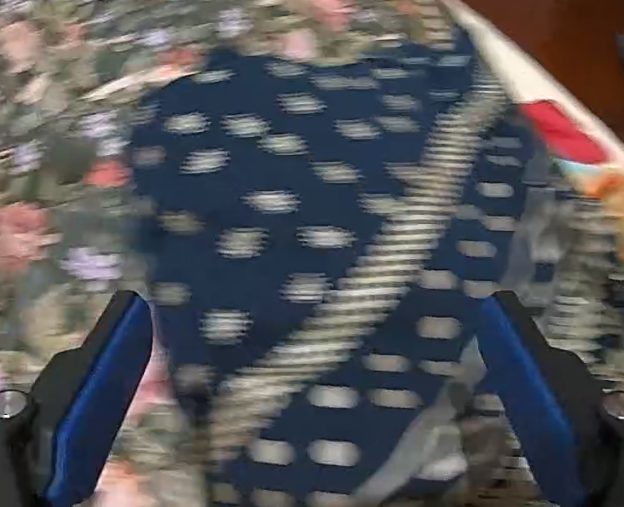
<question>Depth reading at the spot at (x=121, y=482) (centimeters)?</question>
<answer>22.0 centimeters.</answer>
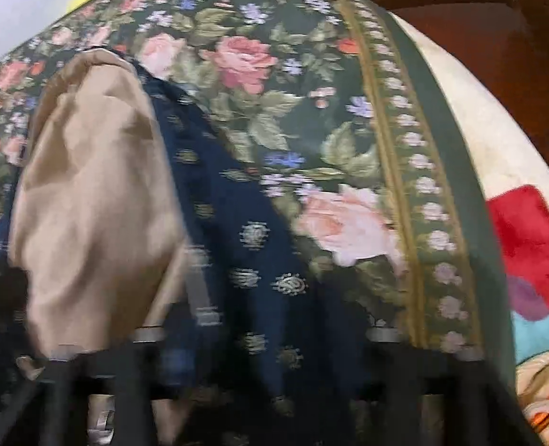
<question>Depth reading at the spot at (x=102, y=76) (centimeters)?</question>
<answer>17.6 centimeters.</answer>
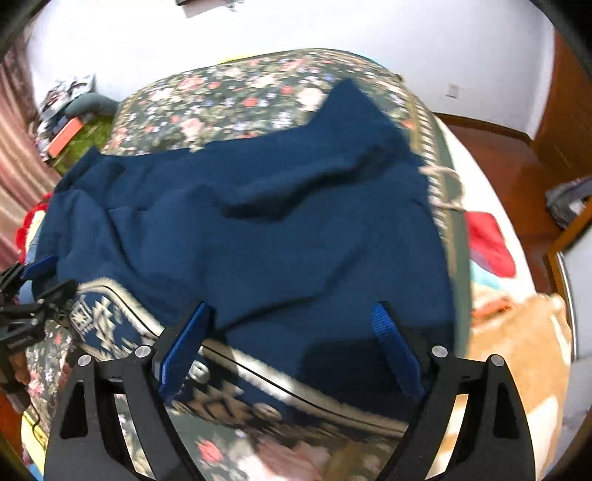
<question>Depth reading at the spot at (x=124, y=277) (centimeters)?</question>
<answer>12.3 centimeters.</answer>
